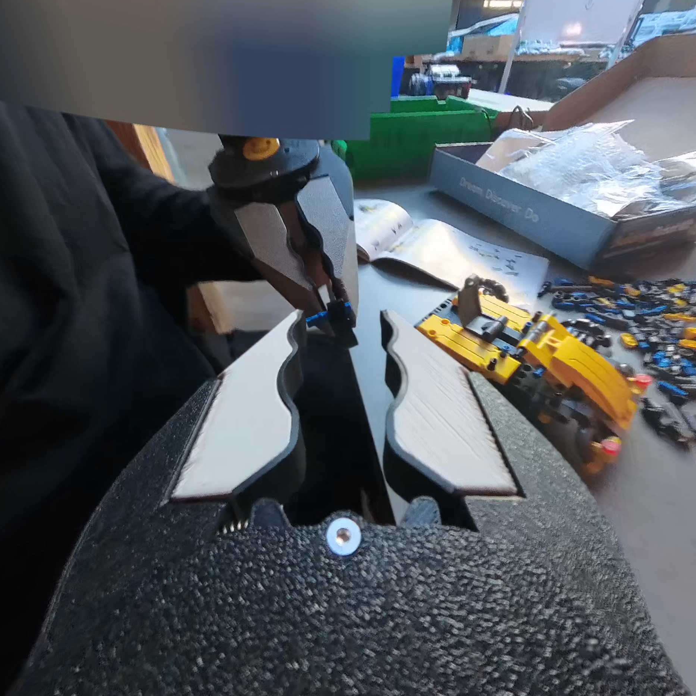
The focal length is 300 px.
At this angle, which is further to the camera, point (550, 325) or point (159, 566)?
point (550, 325)

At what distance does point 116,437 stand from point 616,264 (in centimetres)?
50.9

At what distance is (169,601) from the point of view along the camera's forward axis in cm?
4.5

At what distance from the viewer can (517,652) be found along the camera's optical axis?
41mm

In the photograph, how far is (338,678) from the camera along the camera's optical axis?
39mm

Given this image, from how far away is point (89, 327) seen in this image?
0.20 metres

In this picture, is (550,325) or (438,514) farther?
(550,325)

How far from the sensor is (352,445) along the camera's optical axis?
0.20 metres

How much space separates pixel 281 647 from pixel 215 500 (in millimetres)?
29

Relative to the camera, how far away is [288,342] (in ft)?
0.36

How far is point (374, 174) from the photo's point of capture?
1.917 feet

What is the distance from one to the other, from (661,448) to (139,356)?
369mm

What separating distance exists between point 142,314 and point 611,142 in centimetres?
67.5

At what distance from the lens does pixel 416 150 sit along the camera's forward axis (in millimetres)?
567

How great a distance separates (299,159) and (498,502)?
209 mm

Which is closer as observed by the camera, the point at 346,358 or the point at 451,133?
the point at 346,358

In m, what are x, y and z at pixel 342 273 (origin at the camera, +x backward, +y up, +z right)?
(-0.160, 0.041, -0.003)

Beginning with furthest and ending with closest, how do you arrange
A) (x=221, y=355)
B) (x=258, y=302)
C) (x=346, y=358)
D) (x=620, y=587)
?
1. (x=258, y=302)
2. (x=221, y=355)
3. (x=346, y=358)
4. (x=620, y=587)

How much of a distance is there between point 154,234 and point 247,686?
0.37 m

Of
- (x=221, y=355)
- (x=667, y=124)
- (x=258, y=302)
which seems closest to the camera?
(x=221, y=355)

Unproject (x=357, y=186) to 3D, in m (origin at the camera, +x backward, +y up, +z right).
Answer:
(-0.557, 0.304, 0.018)

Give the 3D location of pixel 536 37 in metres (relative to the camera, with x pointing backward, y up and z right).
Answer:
(-2.247, 2.364, 1.429)

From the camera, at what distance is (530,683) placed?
3.9 cm
